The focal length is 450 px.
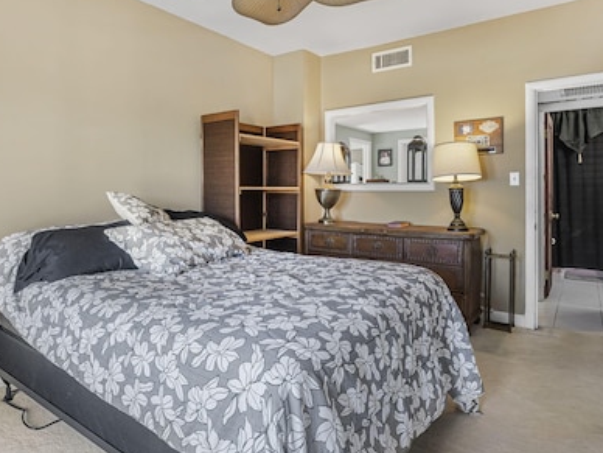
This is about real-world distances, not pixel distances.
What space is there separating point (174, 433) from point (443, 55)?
3925 millimetres

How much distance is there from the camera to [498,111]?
157 inches

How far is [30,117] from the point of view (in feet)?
8.48

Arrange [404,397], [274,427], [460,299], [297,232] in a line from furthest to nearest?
[297,232] > [460,299] > [404,397] > [274,427]

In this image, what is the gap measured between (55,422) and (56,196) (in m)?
1.36

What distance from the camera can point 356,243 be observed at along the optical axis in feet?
13.5

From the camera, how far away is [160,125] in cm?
344

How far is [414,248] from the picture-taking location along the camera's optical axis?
12.7 ft

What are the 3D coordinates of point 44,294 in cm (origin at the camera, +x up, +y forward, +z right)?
(-32, 199, -121)

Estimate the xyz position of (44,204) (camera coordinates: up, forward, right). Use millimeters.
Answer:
(139, 2684, -1652)

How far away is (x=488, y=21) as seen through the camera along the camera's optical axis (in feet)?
13.0

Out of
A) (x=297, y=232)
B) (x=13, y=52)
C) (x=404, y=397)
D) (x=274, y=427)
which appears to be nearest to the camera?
(x=274, y=427)

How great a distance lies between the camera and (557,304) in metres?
4.95

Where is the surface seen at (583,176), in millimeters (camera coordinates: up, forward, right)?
(736, 6807, 3960)

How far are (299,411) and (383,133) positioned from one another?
374cm

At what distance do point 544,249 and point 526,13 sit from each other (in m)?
2.56

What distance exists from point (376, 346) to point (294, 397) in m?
0.52

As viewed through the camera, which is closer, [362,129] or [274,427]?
[274,427]

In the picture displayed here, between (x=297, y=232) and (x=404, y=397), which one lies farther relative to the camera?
(x=297, y=232)

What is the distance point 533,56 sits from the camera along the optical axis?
381cm

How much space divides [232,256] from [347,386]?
4.89 ft

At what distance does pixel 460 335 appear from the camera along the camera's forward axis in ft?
7.86

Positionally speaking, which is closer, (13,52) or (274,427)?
(274,427)
